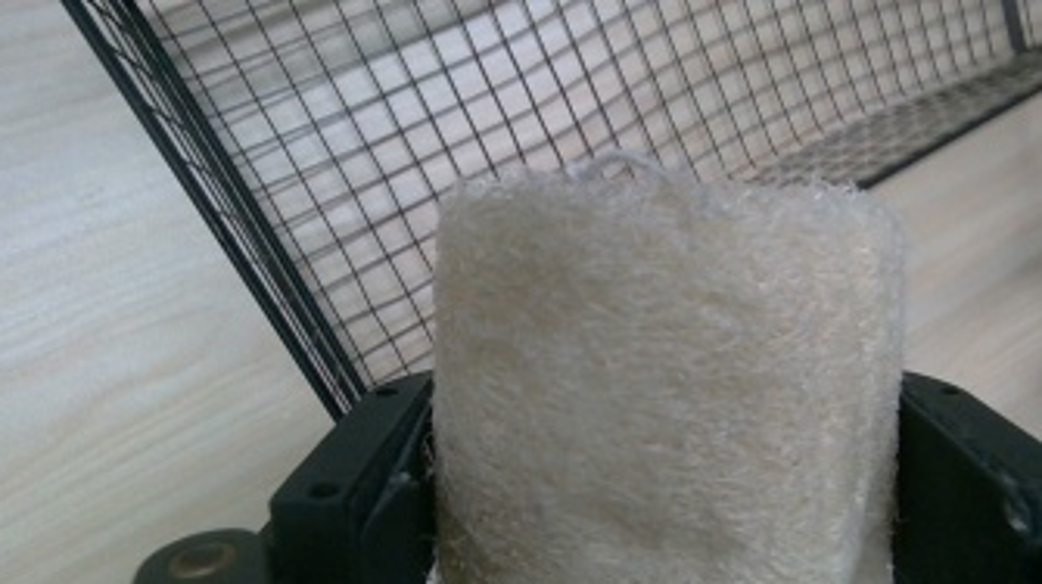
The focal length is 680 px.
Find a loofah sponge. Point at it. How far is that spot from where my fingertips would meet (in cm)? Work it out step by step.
Where the fingertips would meet: pixel (652, 417), depth ≈ 11.4 cm
Loofah sponge: pixel (667, 467), depth ≈ 7.3 cm
Forward = object depth - fingertip depth = 7.3 - 11.4 = -4.1 cm
Right of the fingertips ≈ -0.2 cm
Down from the fingertips ≈ 0.3 cm
Distance = sqrt(forward^2 + right^2 + down^2) = sqrt((-4.1)^2 + (-0.2)^2 + 0.3^2) = 4.1 cm
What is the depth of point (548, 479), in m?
0.075
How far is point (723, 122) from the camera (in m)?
0.289
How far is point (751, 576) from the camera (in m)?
0.073
